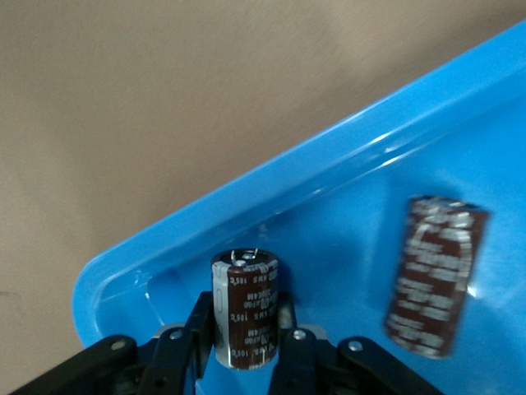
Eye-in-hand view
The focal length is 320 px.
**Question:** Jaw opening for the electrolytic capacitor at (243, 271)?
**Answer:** 2.7 cm

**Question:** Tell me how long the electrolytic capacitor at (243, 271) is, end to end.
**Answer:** 5.1 cm

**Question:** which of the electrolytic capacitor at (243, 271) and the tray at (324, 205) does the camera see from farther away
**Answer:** The tray

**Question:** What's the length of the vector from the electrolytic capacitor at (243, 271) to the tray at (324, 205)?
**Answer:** 5.0 cm

